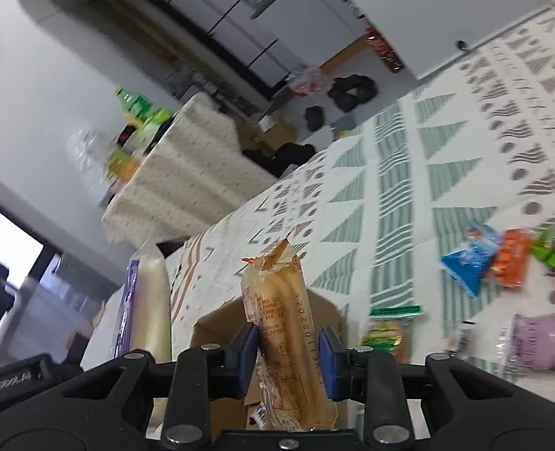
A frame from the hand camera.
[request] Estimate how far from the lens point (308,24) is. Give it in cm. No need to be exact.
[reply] 236 cm
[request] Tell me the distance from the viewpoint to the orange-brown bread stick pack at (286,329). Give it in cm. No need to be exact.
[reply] 13 cm
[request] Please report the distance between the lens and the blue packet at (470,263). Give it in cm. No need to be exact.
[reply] 26 cm
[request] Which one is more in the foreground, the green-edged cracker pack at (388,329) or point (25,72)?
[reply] The green-edged cracker pack at (388,329)
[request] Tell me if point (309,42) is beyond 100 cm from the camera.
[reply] Yes
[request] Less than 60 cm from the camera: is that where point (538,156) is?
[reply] Yes
